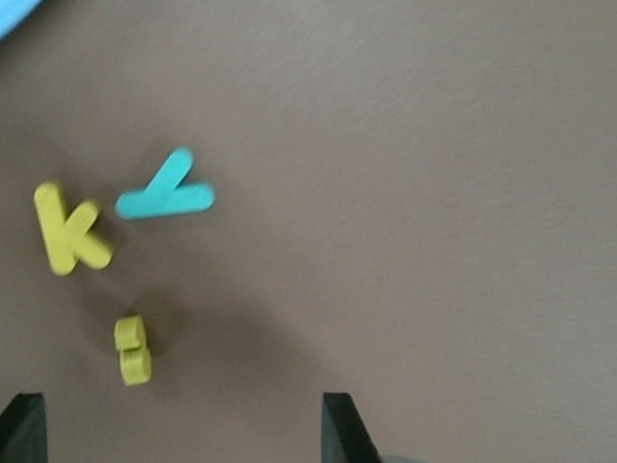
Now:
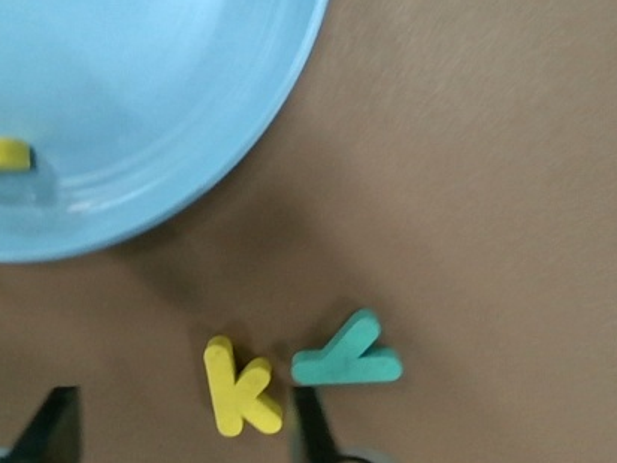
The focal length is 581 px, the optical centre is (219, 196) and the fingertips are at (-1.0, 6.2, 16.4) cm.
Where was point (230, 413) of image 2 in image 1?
[62, 251]
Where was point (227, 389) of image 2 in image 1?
[58, 227]
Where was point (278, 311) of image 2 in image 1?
[103, 155]
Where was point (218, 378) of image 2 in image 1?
[49, 218]
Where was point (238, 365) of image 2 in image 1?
[68, 206]
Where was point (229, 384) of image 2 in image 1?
[59, 223]
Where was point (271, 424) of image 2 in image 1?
[100, 260]
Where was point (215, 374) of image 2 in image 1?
[46, 214]
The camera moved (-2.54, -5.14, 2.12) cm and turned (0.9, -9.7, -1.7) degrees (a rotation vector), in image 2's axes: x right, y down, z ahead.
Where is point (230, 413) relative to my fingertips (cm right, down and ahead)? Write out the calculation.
Match in image 1: (62, 251)
Lens distortion: small
Without the rotation = (62, 251) rotated by (-0.9, 9.7, 1.7) degrees = (162, 255)
Parallax in y = 255 - 413 = -158 px
Pixels from centre = 255 - 196 = 59 px
Depth = (focal length * move down - pixels from centre * move ahead) / parallax = (581 * (-5.14) - 59 * 2.12) / (-158) = (-2986.34 - 125.08) / (-158) = -3111.42 / (-158) = 19.7 cm
Right of the camera = (x - centre x) * depth / focal length = (230 - 219) * 19.7 / 581 = 0.4 cm
Down from the camera = (y - centre y) * depth / focal length = (413 - 196) * 19.7 / 581 = 7.4 cm
Offset = (right, down, depth) - fingertips = (0.4, 7.4, 19.7) - (-1.0, 6.2, 16.4) = (1.4, 1.2, 3.3) cm
If I closed now, would that point be between the fingertips? no
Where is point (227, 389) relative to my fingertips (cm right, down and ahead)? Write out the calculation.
Match in image 1: (58, 227)
Lens distortion: small
Without the rotation = (58, 227) rotated by (-0.9, 9.7, 1.7) degrees = (159, 232)
Parallax in y = 232 - 389 = -157 px
Pixels from centre = 232 - 196 = 36 px
Depth = (focal length * move down - pixels from centre * move ahead) / parallax = (581 * (-5.14) - 36 * 2.12) / (-157) = (-2986.34 - 76.32) / (-157) = -3062.66 / (-157) = 19.5 cm
Right of the camera = (x - centre x) * depth / focal length = (227 - 219) * 19.5 / 581 = 0.3 cm
Down from the camera = (y - centre y) * depth / focal length = (389 - 196) * 19.5 / 581 = 6.5 cm
Offset = (right, down, depth) - fingertips = (0.3, 6.5, 19.5) - (-1.0, 6.2, 16.4) = (1.3, 0.3, 3.1) cm
If I closed now, would that point be between the fingertips? no
